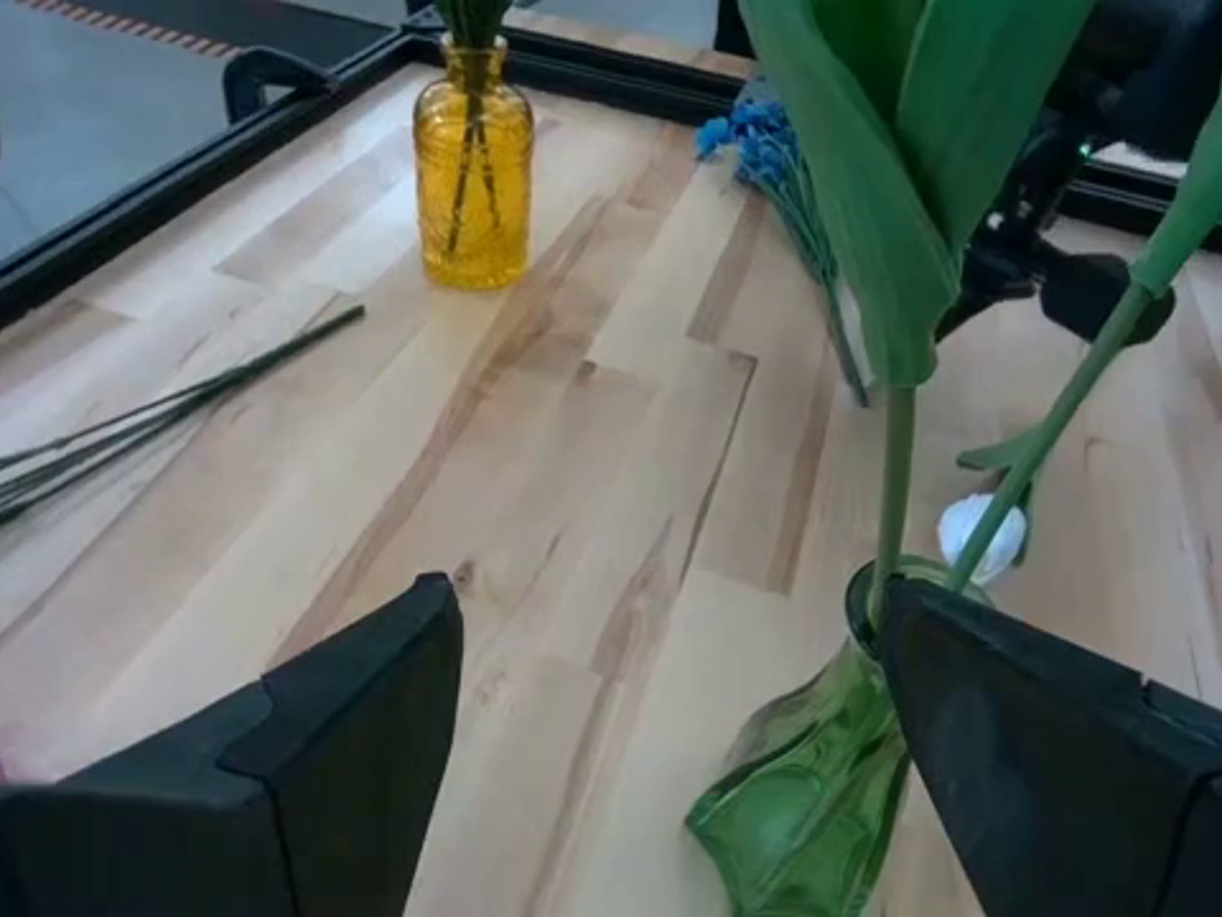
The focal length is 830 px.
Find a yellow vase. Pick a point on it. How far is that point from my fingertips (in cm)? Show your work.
Where the fingertips would meet: pixel (679, 610), depth ≈ 11.0 cm
Yellow vase: pixel (474, 115), depth ≈ 42.2 cm
Ahead = object depth - fingertip depth = 42.2 - 11.0 = 31.2 cm
Right of the fingertips ≈ -7.6 cm
Down from the fingertips ≈ -19.9 cm
Total distance = sqrt(ahead^2 + right^2 + down^2) = sqrt(31.2^2 + (-7.6)^2 + (-19.9)^2) = 37.8 cm
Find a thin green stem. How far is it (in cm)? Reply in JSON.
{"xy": [1136, 301], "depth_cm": 15.4}
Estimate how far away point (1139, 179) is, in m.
0.632
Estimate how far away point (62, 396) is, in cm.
38.1
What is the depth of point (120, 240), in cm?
46.5
